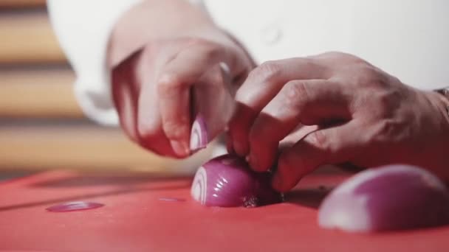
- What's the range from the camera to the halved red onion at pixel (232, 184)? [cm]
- 69.2 cm
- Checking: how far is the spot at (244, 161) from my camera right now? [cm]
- 71.4 cm
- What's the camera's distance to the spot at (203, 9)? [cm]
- 98.4 cm
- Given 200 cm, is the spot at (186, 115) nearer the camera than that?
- yes
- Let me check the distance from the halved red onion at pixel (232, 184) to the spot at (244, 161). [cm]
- 2.8 cm
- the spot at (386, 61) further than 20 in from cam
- yes
